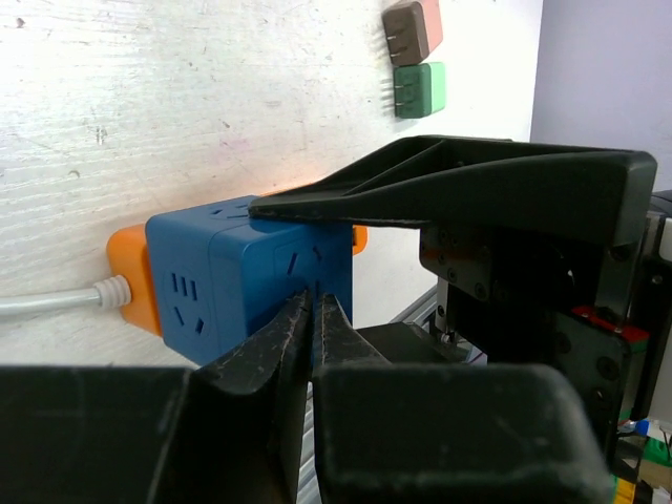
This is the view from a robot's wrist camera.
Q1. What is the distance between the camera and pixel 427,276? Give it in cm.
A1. 46

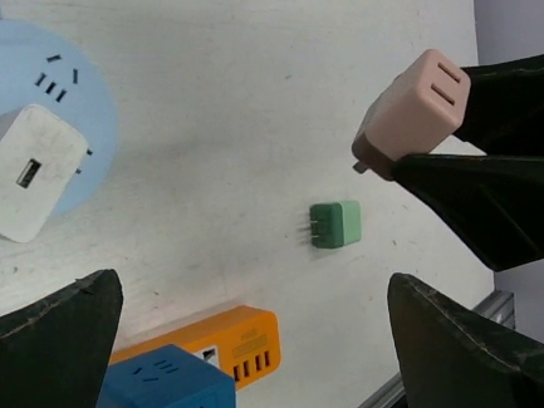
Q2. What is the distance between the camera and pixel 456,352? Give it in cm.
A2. 9

